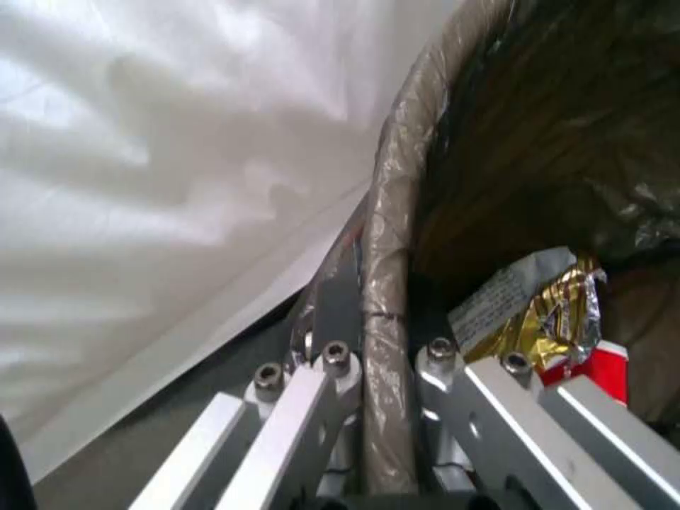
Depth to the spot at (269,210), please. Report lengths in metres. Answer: 0.256 m.
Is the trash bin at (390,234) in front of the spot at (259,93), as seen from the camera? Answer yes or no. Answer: Yes.
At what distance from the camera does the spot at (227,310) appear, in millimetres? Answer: 269 mm.
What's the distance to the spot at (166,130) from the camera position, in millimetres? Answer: 206 mm.
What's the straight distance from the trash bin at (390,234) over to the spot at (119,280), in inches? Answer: 8.0 in.
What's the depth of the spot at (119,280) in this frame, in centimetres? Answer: 23.0 cm.
